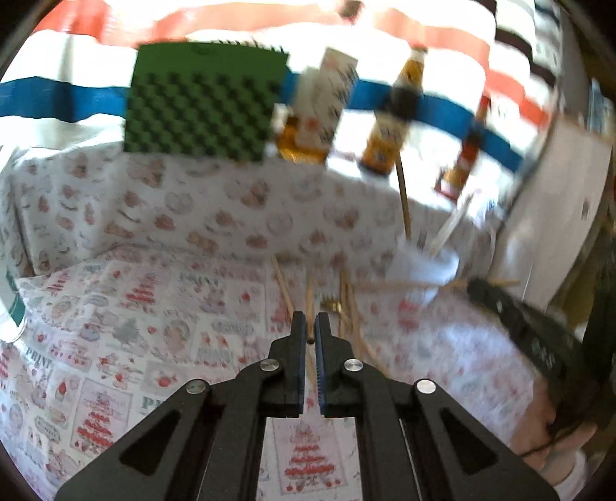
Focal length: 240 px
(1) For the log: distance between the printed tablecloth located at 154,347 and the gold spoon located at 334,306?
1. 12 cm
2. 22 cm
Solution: 2. 22 cm
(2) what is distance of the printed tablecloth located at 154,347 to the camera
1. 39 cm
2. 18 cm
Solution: 2. 18 cm
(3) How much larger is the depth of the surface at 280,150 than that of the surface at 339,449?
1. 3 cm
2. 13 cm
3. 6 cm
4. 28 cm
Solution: 2. 13 cm
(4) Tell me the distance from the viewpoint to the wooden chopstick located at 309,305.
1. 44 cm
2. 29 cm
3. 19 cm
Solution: 2. 29 cm
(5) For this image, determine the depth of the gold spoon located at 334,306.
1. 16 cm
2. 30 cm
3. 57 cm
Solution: 2. 30 cm
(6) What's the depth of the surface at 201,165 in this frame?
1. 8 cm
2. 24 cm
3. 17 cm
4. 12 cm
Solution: 2. 24 cm
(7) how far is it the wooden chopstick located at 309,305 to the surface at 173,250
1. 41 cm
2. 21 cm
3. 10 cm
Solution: 2. 21 cm
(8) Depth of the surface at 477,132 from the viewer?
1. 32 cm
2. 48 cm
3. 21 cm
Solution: 1. 32 cm
